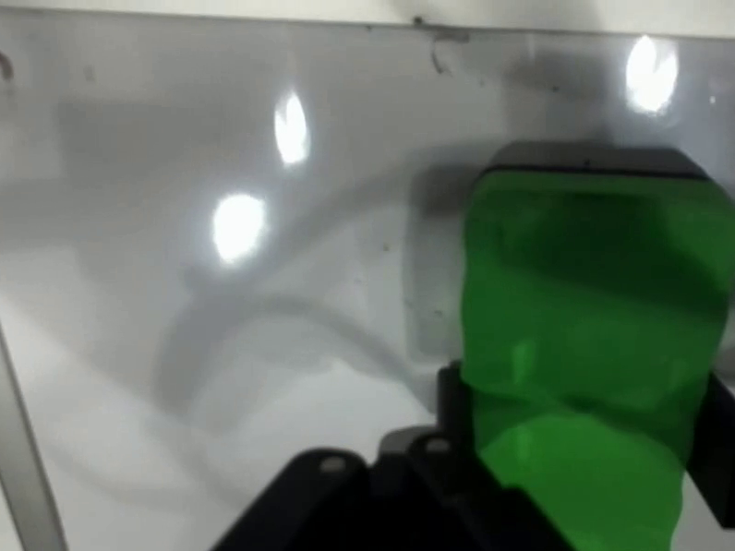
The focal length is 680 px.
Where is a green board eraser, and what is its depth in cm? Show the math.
Location: (599, 268)
Edges: (463, 356), (712, 368)
Size in the image = sqrt((712 - 463)^2 + (368 - 356)^2) = 249 px
Physical size ≈ 5.2 cm
Depth = focal length * physical size / size in the image = 680 * 5.2 / 249 = 14.2 cm
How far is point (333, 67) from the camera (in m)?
0.135
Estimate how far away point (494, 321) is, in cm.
14.1
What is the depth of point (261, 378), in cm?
17.0
